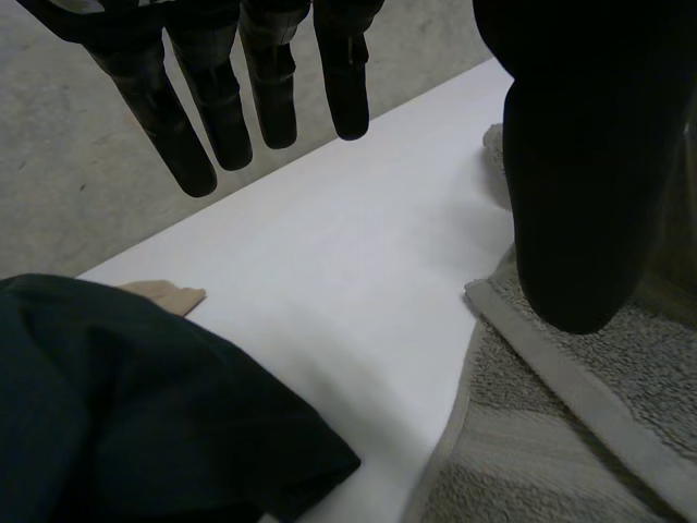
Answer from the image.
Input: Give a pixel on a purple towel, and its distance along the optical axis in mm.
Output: This photo doesn't show any purple towel.
